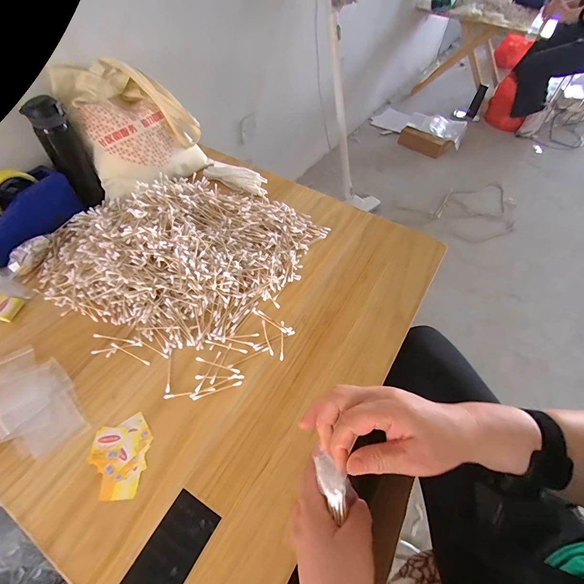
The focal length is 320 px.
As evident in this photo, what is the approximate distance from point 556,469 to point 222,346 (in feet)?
1.416

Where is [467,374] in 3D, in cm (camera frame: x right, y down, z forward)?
(29.6, 13.9, 54.9)

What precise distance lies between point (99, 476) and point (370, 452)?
0.362 metres

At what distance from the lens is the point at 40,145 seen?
2.040 ft

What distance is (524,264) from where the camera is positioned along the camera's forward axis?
1.571m

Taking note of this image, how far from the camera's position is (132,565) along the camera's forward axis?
1.202 ft

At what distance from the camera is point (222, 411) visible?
0.471 metres

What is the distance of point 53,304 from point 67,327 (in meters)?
0.062

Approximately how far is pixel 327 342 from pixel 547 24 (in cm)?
242.6

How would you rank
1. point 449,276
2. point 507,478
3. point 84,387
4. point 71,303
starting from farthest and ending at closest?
point 449,276 > point 71,303 > point 84,387 > point 507,478

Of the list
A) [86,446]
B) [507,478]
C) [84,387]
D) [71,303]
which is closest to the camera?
[507,478]

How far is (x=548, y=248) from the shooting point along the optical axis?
1.680 metres

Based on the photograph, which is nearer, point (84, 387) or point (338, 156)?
point (84, 387)

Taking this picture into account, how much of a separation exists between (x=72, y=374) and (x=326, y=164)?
1.381m

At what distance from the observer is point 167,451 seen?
43.9 centimetres

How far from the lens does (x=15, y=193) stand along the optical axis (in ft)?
1.992

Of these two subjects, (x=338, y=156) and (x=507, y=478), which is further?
(x=338, y=156)

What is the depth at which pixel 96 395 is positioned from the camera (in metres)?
0.483

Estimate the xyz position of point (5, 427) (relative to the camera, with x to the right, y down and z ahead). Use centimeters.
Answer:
(-39.6, 18.7, 44.9)

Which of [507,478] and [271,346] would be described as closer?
[507,478]

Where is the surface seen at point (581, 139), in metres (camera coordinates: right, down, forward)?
(1.826, -0.963, 2.045)

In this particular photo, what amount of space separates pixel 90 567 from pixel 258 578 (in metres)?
0.190

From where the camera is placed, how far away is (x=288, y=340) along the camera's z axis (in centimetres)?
54.7
